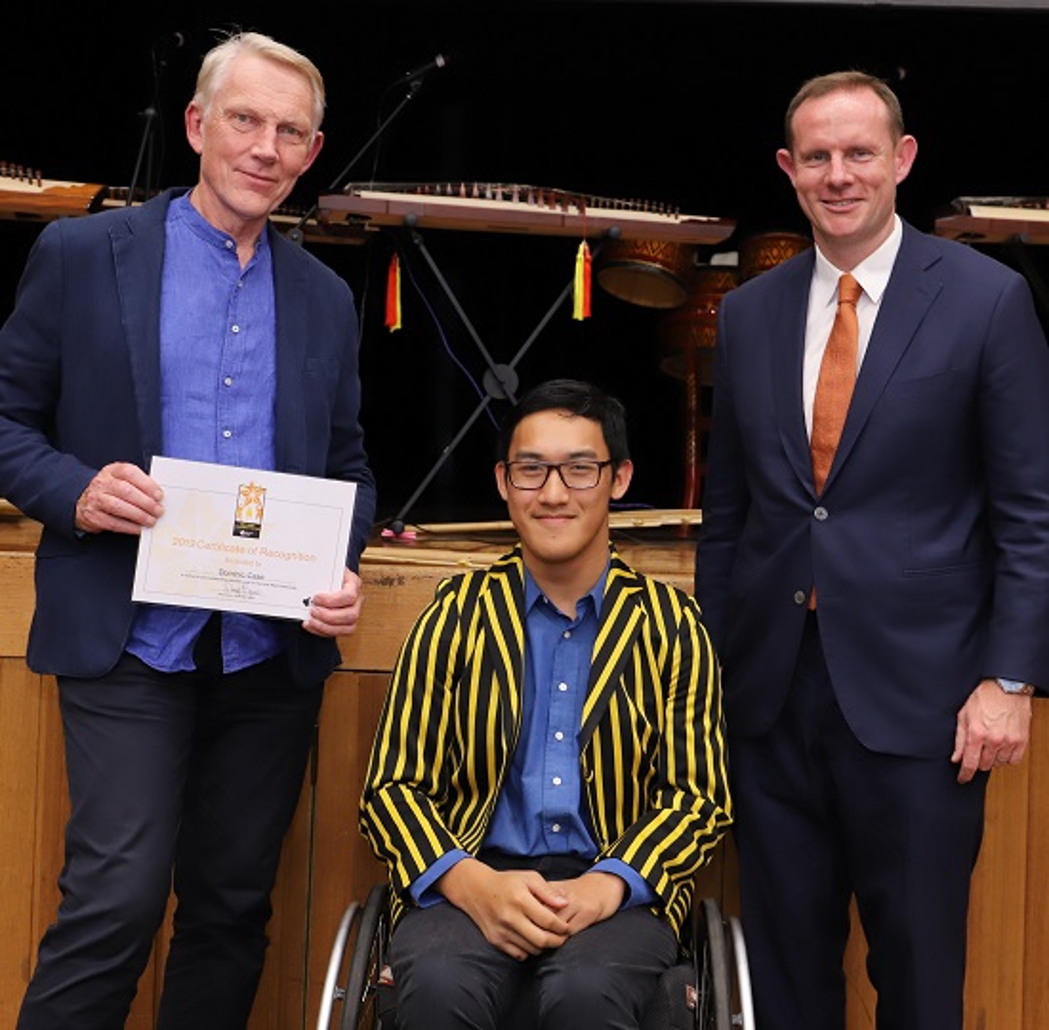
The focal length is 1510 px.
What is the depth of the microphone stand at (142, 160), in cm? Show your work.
Opposite edges: (153, 105), (134, 203)
Physical size: about 29.7 cm
Size in the image = sqrt((153 - 134)^2 + (203 - 105)^2) = 100 px
Depth = focal length * physical size / size in the image = 1510 * 29.7 / 100 = 448.5 cm
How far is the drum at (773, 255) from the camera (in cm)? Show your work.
Opposite edges: (739, 275), (809, 240)
Physical size: about 26.6 cm
Size in the image = sqrt((809 - 739)^2 + (275 - 240)^2) = 78 px
Depth = focal length * physical size / size in the image = 1510 * 26.6 / 78 = 514.9 cm
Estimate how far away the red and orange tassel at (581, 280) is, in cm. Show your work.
Opposite edges: (582, 240), (581, 321)
Physical size: about 22.9 cm
Size in the image = sqrt((582 - 581)^2 + (321 - 240)^2) = 81 px
Depth = focal length * physical size / size in the image = 1510 * 22.9 / 81 = 426.9 cm
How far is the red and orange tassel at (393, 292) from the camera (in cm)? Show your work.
Opposite edges: (393, 253), (393, 332)
Physical size: about 22.7 cm
Size in the image = 332 - 253 = 79 px
Depth = focal length * physical size / size in the image = 1510 * 22.7 / 79 = 433.9 cm
